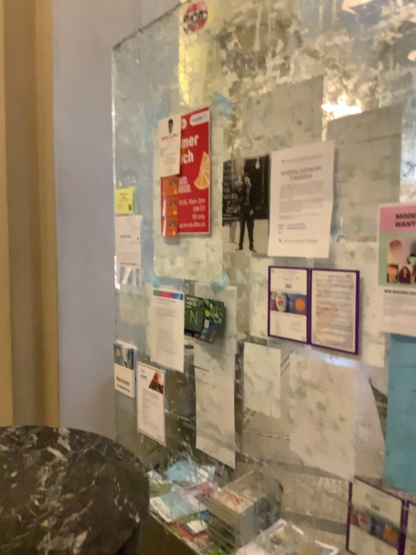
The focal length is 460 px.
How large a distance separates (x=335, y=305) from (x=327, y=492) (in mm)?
511

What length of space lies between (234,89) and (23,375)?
1.97 m

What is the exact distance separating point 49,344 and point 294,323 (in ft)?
5.57

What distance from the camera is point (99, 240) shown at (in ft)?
8.45

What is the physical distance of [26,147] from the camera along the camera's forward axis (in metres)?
2.50

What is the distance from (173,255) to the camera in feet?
5.78

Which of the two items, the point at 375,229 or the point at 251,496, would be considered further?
the point at 251,496

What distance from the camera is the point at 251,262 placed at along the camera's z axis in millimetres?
1405

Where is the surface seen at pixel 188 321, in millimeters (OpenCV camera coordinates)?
(-67, 177, 1654)

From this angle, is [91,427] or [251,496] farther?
[91,427]

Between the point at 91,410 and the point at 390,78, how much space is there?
229 centimetres

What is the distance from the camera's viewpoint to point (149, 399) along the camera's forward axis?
6.22ft

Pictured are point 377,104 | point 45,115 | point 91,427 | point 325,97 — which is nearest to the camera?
point 377,104

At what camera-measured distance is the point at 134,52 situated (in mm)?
1907

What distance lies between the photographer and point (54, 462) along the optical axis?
0.95 metres

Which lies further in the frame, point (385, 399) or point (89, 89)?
point (89, 89)

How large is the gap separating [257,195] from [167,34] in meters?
0.79

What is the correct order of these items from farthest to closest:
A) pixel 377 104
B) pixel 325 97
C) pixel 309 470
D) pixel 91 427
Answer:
pixel 91 427 → pixel 309 470 → pixel 325 97 → pixel 377 104

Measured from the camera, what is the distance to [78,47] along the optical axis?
2480mm

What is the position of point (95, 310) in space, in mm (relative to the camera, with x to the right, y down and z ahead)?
(-629, 217, 2596)

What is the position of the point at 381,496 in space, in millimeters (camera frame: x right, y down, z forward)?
(436, 562, 1154)

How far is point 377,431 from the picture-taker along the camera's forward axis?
1146 millimetres

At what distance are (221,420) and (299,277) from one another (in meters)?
0.62
